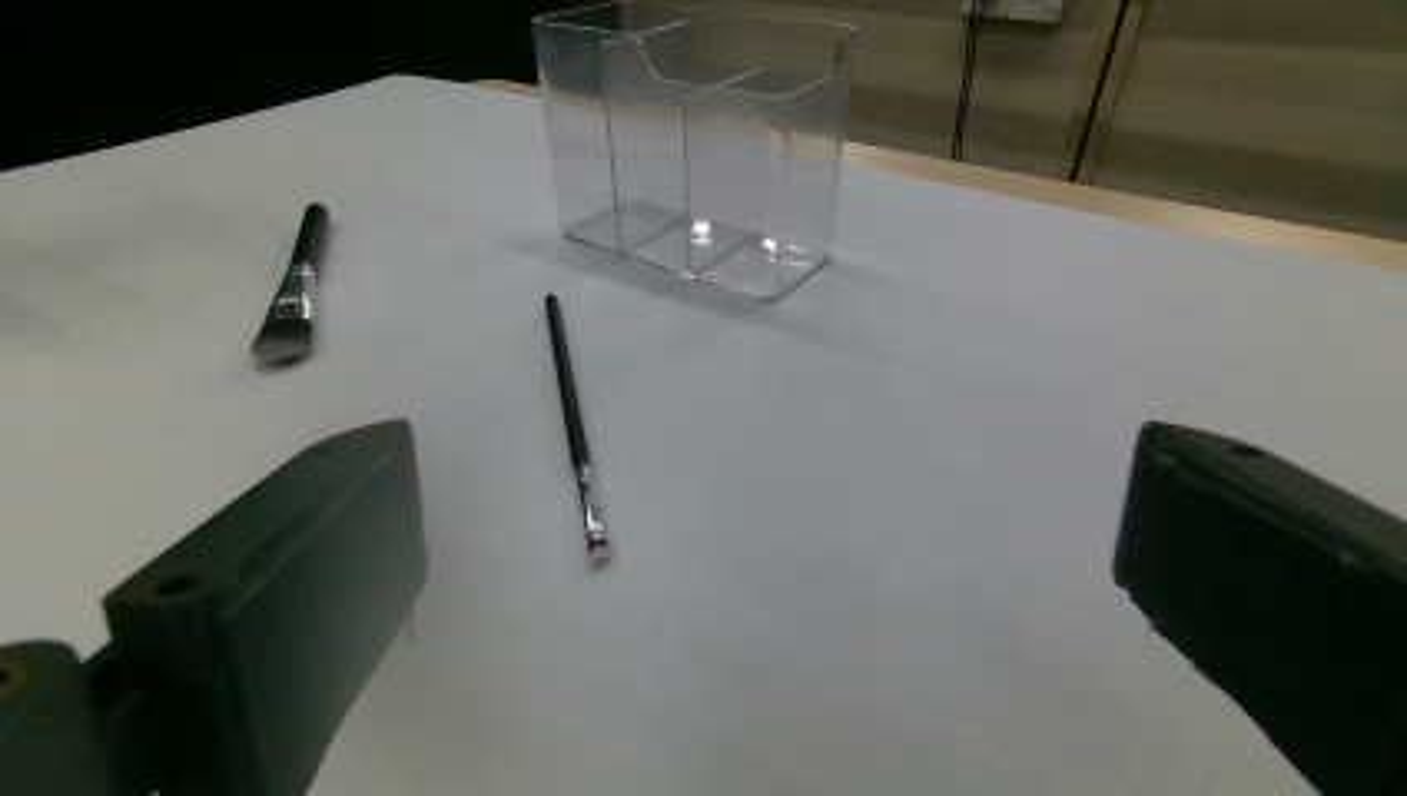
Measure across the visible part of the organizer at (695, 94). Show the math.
Real span ≈ 13.2 cm
Edge pixels: (547, 134), (838, 164)
Span in the image = √((838 − 547)² + (164 − 134)²) = 293 px
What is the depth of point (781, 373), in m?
0.265
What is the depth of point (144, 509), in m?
0.215
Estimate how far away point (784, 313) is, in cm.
30.0
